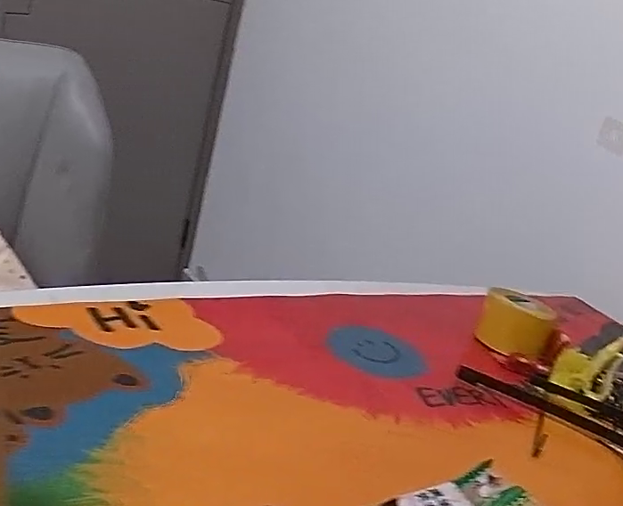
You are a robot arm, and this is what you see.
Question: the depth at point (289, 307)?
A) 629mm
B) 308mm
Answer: A

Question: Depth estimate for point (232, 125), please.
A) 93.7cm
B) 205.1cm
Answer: B

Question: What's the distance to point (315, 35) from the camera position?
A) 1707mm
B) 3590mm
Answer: A

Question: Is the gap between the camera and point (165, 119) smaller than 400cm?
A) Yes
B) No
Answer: A

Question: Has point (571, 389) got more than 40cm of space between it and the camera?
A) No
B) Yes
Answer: B

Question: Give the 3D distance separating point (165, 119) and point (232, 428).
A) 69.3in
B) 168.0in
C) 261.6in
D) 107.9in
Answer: A

